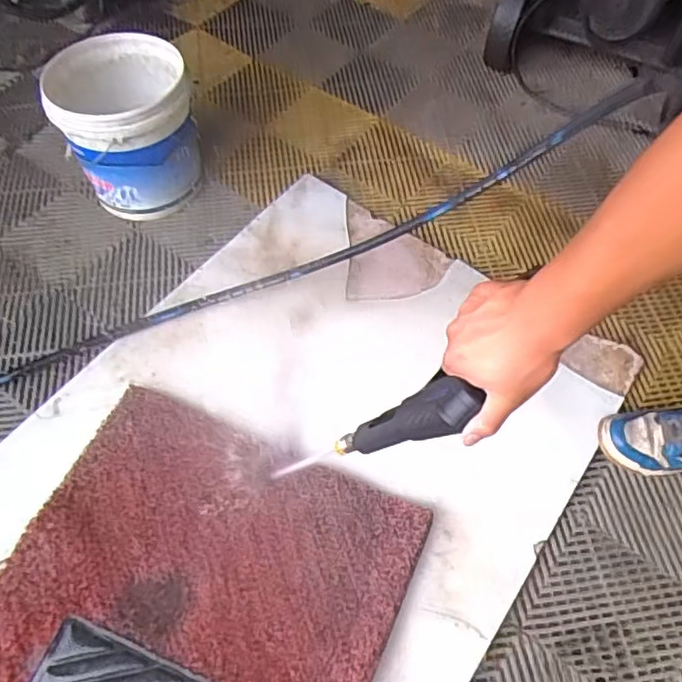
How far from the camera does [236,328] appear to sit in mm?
1128

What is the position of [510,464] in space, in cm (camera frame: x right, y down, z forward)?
(27.3, 19.8, 99.8)

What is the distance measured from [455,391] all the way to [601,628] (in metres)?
0.562

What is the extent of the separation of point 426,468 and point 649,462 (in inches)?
14.12

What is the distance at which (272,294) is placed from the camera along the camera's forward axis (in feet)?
3.784

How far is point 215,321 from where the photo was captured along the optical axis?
1.134 m

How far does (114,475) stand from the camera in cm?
96.8

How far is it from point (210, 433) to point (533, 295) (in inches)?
25.23

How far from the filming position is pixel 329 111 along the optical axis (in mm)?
1555

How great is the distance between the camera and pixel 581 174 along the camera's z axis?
56.63 inches

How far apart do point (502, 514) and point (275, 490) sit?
0.353 metres

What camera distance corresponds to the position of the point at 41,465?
3.289 feet

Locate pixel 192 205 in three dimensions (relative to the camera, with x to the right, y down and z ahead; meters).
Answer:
(-0.315, -0.288, 1.320)

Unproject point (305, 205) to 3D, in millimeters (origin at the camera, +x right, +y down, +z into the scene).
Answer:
(-77, -289, 1325)

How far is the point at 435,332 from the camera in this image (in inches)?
46.45

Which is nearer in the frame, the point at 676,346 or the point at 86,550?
the point at 86,550

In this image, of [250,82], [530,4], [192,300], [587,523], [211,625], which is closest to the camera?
[211,625]

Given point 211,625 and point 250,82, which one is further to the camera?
point 250,82

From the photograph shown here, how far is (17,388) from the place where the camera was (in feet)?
3.563

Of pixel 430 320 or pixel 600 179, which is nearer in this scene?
pixel 430 320

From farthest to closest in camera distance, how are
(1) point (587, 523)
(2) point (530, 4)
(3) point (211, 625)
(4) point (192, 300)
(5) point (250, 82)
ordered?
1. (5) point (250, 82)
2. (2) point (530, 4)
3. (4) point (192, 300)
4. (1) point (587, 523)
5. (3) point (211, 625)

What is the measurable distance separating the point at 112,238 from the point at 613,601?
1.125m

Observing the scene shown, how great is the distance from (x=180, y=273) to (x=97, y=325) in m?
0.187
